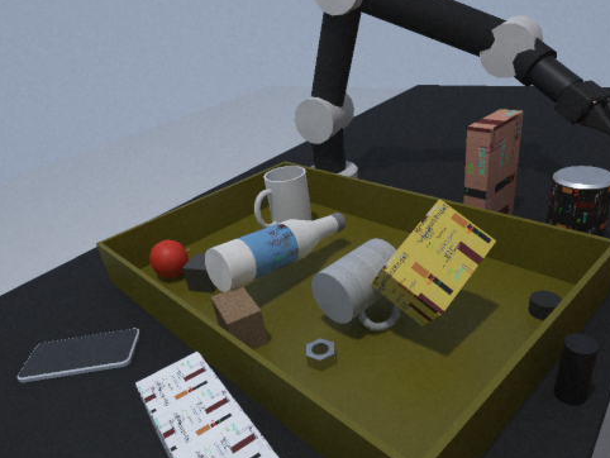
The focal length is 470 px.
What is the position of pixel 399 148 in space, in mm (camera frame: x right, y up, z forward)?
(230, 195, 1160)

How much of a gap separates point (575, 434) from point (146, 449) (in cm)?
40.9

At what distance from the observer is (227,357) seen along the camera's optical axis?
504 millimetres

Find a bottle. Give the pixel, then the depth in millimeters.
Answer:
[267, 249], 619 millimeters

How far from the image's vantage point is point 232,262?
58.3 centimetres

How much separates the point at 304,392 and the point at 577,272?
1.325 ft

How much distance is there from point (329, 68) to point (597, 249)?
20.92 inches

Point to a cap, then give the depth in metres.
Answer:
[543,304], 0.543 metres

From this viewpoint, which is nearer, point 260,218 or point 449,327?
point 449,327

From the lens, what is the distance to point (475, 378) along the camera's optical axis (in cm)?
48.1

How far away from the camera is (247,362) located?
0.466m

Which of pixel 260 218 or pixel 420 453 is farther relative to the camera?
pixel 260 218

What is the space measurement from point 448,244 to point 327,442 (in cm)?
24.1

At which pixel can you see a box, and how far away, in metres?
(433, 263), 0.495 metres

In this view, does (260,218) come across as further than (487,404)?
Yes

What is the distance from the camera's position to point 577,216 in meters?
0.627

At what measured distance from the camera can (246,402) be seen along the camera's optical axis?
0.496 m

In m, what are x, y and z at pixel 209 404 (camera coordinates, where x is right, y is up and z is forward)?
(-0.085, -0.156, 0.405)

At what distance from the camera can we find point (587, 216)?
0.623 metres

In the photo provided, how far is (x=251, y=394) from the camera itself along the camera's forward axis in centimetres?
49.7
